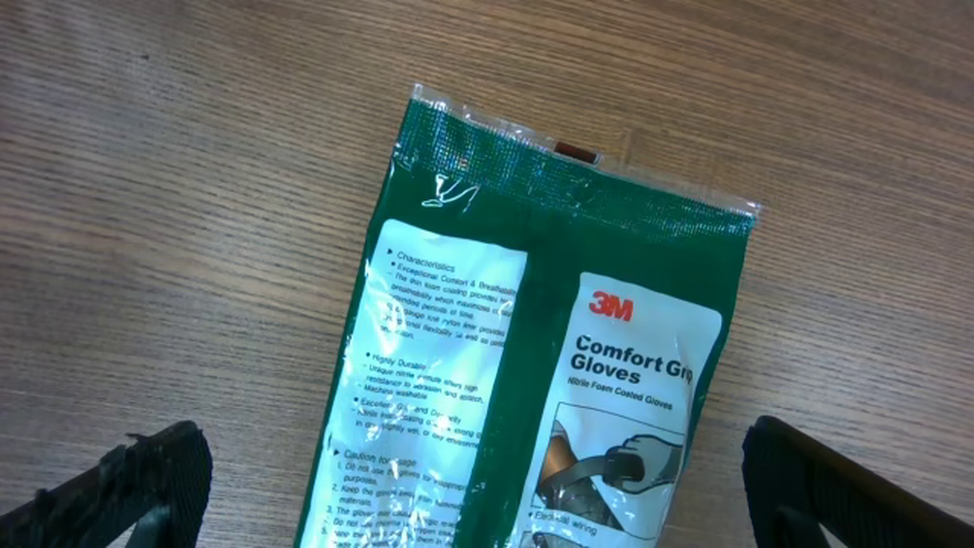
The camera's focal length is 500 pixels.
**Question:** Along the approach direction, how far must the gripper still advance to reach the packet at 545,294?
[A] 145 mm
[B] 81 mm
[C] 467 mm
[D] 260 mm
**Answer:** [B] 81 mm

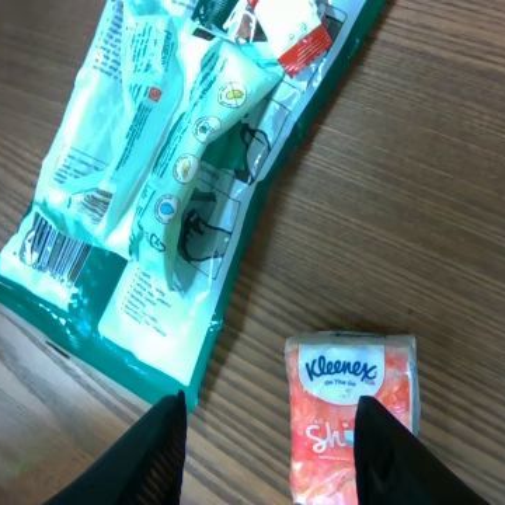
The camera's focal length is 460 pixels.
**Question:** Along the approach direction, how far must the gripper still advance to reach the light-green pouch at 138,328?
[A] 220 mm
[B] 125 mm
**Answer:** [B] 125 mm

